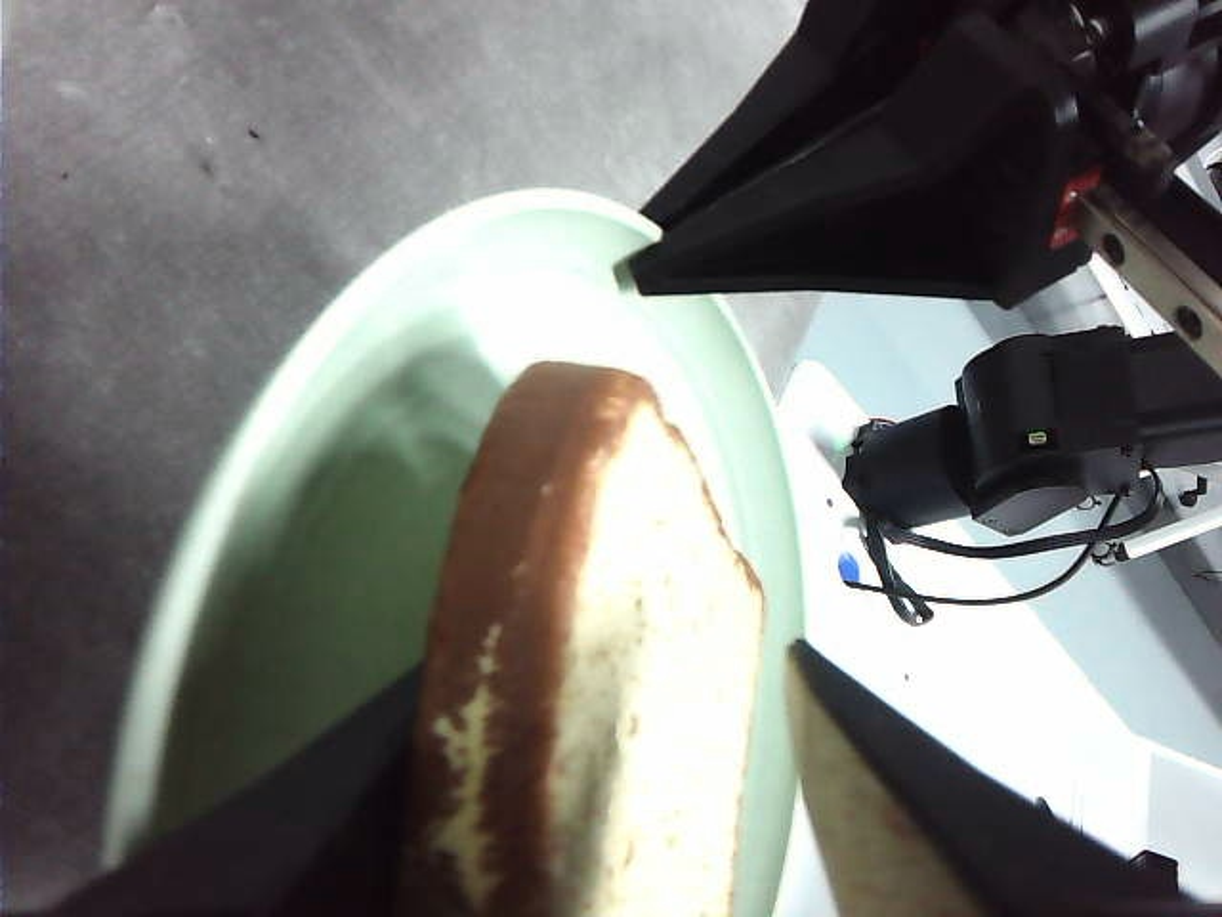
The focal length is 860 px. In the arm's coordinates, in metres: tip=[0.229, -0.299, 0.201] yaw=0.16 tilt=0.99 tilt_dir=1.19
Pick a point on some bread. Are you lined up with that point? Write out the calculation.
Bread: at (592, 648)
Spot straight below the gripper: (632, 667)
Error right in the picture ≈ -0.023 m
Error up in the picture ≈ -0.004 m
Picture right, in the arm's axes = (cos(yaw), sin(yaw)) = (cos(0.16), sin(0.16)) = (0.987, 0.159)
Picture up, in the arm's axes = (-sin(yaw), cos(yaw)) = (-0.159, 0.987)
Move = error right × picture right + error up × picture up = -0.023 × (0.987, 0.159) + (-0.004) × (-0.159, 0.987) = (-0.022, -0.008) m
Target = tip + move = (0.229, -0.299) + (-0.022, -0.008) = (0.207, -0.307) m
Distance to move = √((-0.022)² + (-0.008)²) = 0.023 m
Lined up (within 0.02 m)? 0.023 ≥ 0.02, so no
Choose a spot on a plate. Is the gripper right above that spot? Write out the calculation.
Plate: at (361, 514)
Spot straight below the gripper: (632, 667)
Error right in the picture ≈ -0.033 m
Error up in the picture ≈ 0.024 m
Picture right, in the arm's axes = (cos(yaw), sin(yaw)) = (cos(0.16), sin(0.16)) = (0.987, 0.159)
Picture up, in the arm's axes = (-sin(yaw), cos(yaw)) = (-0.159, 0.987)
Move = error right × picture right + error up × picture up = -0.033 × (0.987, 0.159) + 0.024 × (-0.159, 0.987) = (-0.036, 0.018) m
Target = tip + move = (0.229, -0.299) + (-0.036, 0.018) = (0.193, -0.281) m
Distance to move = √((-0.036)² + 0.018²) = 0.040 m
Lined up (within 0.02 m)? 0.040 ≥ 0.02, so no
